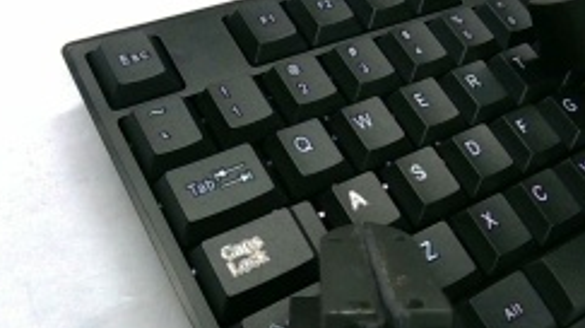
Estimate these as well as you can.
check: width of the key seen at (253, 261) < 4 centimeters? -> yes
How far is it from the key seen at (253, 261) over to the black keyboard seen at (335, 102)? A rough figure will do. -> 5 centimeters
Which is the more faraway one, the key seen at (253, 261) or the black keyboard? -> the black keyboard
